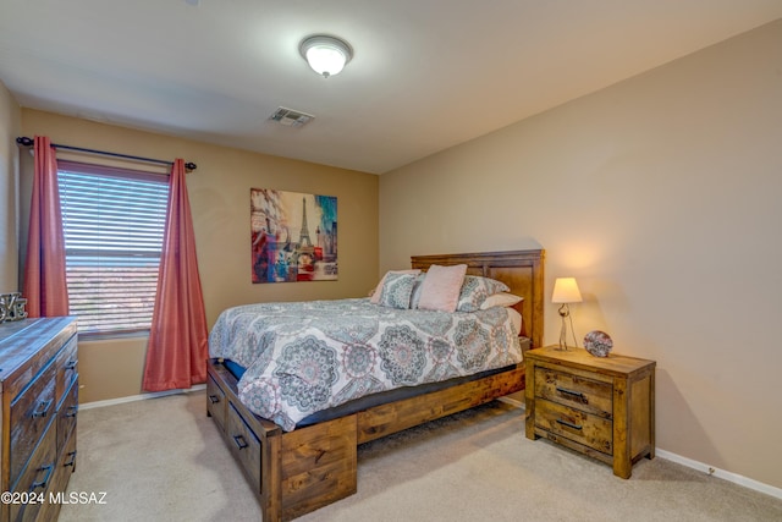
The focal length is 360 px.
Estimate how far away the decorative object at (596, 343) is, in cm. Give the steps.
Opposite edges: (583, 343), (613, 343)
Real span: about 20.4 cm
Apparent span = 613 - 583 = 30 px
Depth = focal length * real span / apparent span = 360 * 20.4 / 30 = 244.8 cm
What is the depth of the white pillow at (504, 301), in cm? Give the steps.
Opposite edges: (482, 303), (523, 298)
Real span: about 35.6 cm
Apparent span = sqrt((523 - 482)^2 + (303 - 298)^2) = 41 px
Depth = focal length * real span / apparent span = 360 * 35.6 / 41 = 312.6 cm
